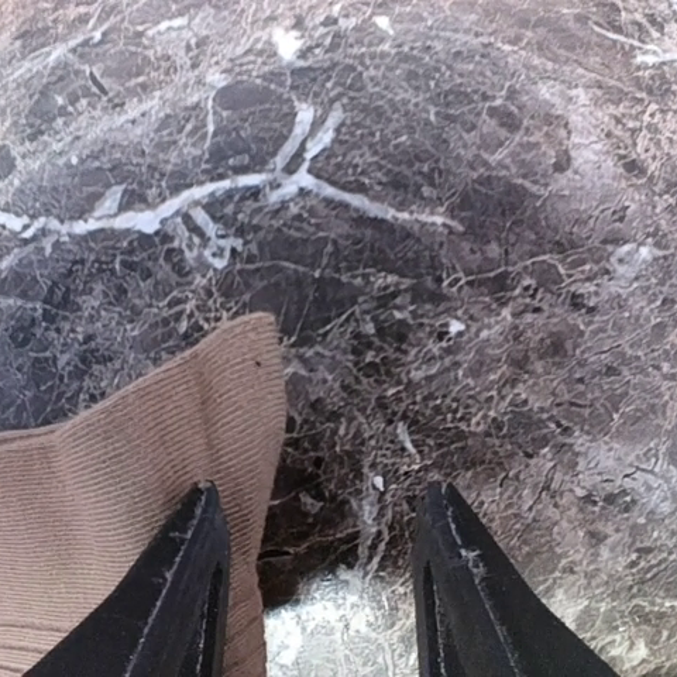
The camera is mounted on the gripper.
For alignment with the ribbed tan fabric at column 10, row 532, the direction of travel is left.
